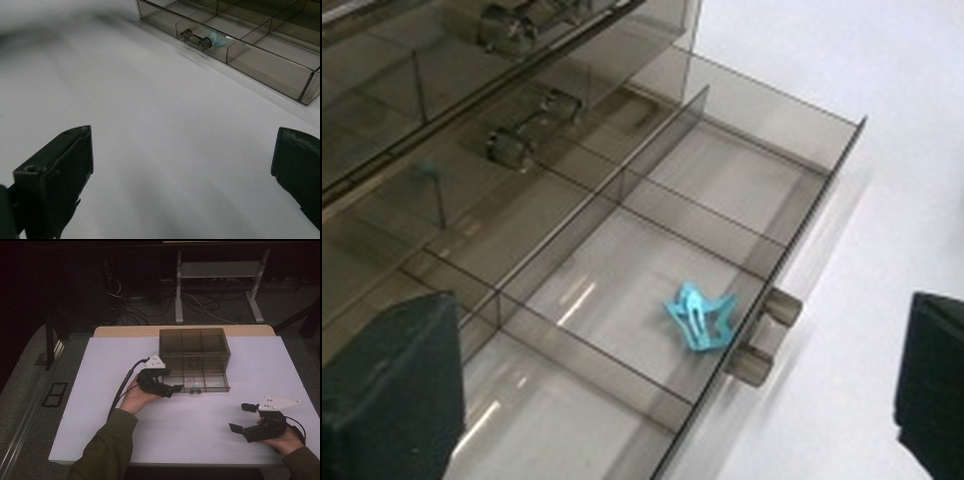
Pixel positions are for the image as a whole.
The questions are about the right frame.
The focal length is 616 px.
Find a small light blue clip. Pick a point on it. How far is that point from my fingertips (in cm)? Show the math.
Where the fingertips would meet: at (679, 331), depth ≈ 11.4 cm
Small light blue clip: at (702, 318), depth ≈ 19.9 cm
Forward = object depth - fingertip depth = 19.9 - 11.4 = 8.5 cm
Right of the fingertips ≈ 1.5 cm
Down from the fingertips ≈ 0.1 cm
Total distance = sqrt(forward^2 + right^2 + down^2) = sqrt(8.5^2 + 1.5^2 + 0.1^2) = 8.6 cm
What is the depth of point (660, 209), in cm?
23.5
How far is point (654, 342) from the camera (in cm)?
19.4
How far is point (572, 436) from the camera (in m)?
0.171
